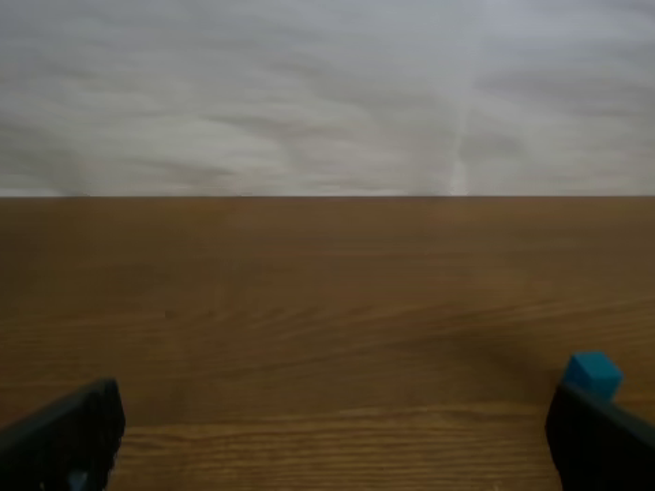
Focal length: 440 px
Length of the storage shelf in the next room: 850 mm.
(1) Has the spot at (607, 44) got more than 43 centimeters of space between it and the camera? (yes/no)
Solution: yes
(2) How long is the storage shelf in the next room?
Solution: 850 mm
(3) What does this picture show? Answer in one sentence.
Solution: A gripper's two dark fingers reach in over a brown wooden surface, with a small blue block beside the right finger and a pale backdrop behind.
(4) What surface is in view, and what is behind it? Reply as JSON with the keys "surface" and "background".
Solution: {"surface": "brown wood-grain tabletop", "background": "pale, slightly wrinkled white backdrop"}
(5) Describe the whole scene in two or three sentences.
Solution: A brown surface with visible wood grain fills most of the view, and a pale, slightly wrinkled backdrop stands behind it. Two black gripper fingers come in from the lower left and lower right corners. A small blue block sits by the right finger, partly hidden by it.
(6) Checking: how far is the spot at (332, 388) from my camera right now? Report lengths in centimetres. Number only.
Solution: 33.0
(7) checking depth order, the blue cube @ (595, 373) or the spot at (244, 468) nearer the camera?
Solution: spot at (244, 468)
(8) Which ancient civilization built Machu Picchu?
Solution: The Inca
